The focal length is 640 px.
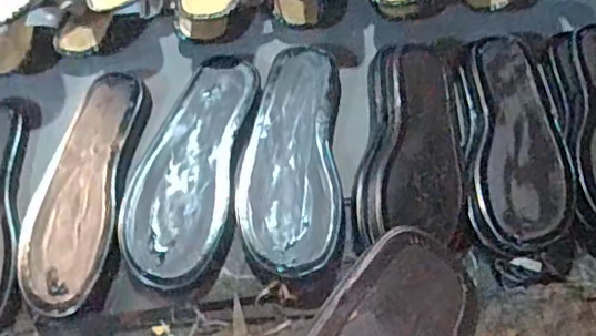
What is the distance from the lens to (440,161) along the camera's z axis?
25.57 inches

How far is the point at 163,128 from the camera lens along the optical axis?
65.4 cm

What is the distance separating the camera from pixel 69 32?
717 millimetres

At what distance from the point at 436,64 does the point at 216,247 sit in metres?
0.306

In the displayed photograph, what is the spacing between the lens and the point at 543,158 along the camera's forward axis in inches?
25.68

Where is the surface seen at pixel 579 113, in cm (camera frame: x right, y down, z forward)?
(30.5, -5.9, 69.7)

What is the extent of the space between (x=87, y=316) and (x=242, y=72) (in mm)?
292

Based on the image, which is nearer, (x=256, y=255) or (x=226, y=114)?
(x=256, y=255)

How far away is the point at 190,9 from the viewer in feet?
2.187

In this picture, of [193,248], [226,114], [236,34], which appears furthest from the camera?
[236,34]

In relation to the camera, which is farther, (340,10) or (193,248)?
(340,10)

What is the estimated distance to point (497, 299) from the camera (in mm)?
623

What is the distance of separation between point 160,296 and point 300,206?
157 mm

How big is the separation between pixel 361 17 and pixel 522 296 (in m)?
0.361

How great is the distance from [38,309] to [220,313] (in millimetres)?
170

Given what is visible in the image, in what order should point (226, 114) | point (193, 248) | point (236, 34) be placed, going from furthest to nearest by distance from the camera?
point (236, 34)
point (226, 114)
point (193, 248)

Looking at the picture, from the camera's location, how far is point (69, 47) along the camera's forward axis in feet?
2.310

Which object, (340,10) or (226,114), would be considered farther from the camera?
(340,10)

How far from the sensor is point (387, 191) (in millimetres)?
614

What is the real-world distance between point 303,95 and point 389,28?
0.158 metres

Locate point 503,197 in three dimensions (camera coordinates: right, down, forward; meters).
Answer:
(0.202, 0.029, 0.634)

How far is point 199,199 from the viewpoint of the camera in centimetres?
61.9

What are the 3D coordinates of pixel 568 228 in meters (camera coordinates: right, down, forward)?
(0.277, 0.062, 0.658)
